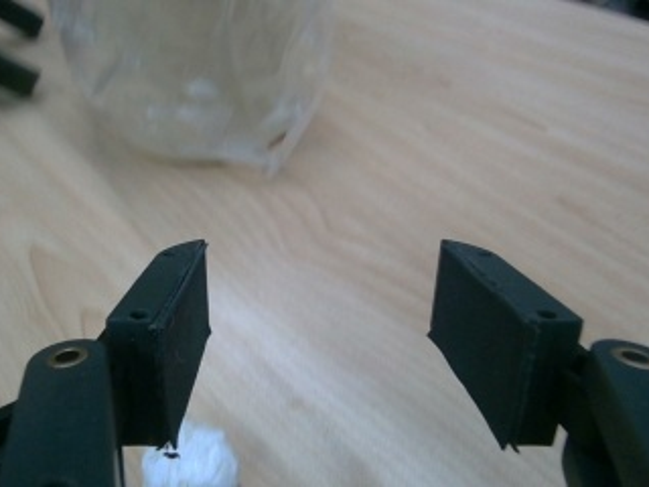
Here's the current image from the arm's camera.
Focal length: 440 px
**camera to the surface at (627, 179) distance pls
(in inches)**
Depth: 10.4 in.

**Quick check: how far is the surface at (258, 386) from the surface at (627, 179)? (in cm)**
Approximately 23.6 cm.

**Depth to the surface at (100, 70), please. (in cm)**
Roughly 21.0 cm.

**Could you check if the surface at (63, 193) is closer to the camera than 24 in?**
yep

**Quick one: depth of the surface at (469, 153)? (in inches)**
About 10.9 in from the camera.

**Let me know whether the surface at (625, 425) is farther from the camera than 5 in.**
nope

